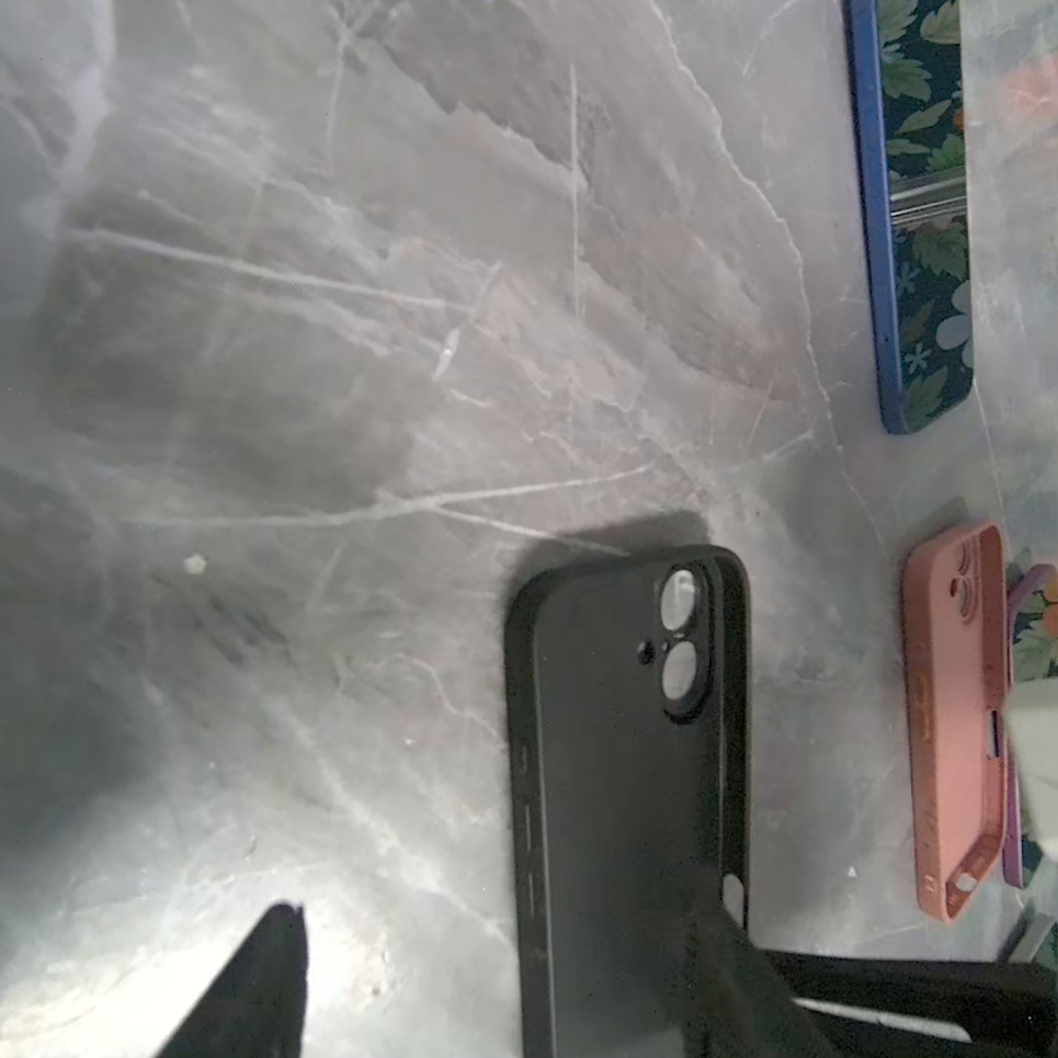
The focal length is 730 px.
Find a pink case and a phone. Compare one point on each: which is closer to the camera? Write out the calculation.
Pink case: pixel (962, 710), depth ≈ 32.5 cm
Phone: pixel (912, 201), depth ≈ 25.9 cm
Depths: 25.9 < 32.5
Closer: phone
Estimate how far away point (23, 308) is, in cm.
10.1
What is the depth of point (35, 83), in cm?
10.1
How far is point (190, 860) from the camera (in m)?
0.12
